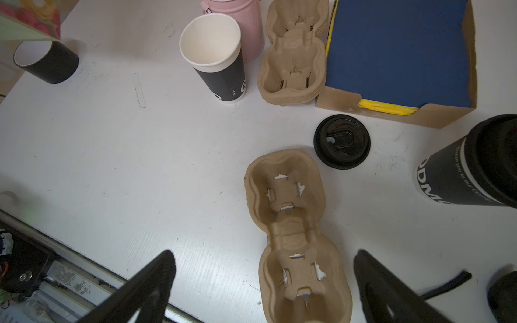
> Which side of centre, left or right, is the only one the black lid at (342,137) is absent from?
left
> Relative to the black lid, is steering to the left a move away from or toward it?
away from
